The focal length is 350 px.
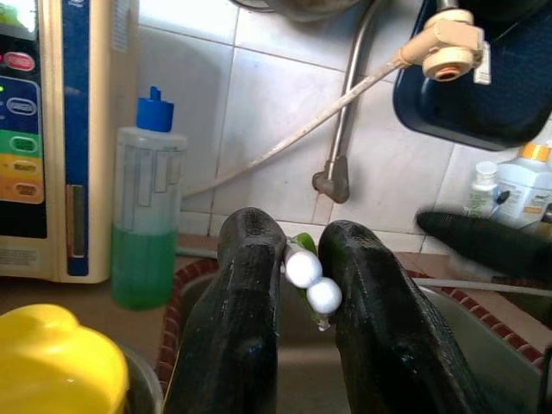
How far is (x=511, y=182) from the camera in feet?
1.879

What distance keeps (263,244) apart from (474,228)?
13.0cm

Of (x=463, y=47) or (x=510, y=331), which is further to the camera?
(x=510, y=331)

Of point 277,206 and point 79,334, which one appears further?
point 277,206

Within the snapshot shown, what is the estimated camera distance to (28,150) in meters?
0.276

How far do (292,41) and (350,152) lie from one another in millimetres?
183

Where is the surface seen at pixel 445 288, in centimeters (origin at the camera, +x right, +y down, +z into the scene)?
(25.4, 12.8, 52.5)

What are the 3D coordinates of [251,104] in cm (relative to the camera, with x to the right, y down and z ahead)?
(-4.0, -14.1, 48.6)

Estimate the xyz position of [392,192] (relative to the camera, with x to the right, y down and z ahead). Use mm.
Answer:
(190, -20, 583)

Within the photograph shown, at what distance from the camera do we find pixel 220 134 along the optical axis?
0.488 meters

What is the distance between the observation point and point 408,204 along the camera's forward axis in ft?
1.967

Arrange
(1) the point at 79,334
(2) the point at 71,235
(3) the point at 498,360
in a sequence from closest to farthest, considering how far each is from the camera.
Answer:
(1) the point at 79,334, (2) the point at 71,235, (3) the point at 498,360

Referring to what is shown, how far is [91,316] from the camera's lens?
315 mm

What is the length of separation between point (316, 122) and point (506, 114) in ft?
1.057

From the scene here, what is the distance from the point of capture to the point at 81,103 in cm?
27.3

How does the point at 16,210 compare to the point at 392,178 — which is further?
the point at 392,178

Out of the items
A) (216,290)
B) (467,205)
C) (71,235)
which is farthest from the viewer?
(467,205)

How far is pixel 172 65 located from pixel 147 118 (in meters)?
0.188

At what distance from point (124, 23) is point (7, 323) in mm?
245

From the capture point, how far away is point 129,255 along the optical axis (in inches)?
12.49

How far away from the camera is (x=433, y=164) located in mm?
588

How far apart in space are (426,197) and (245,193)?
320 mm

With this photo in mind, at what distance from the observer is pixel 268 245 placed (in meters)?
0.081
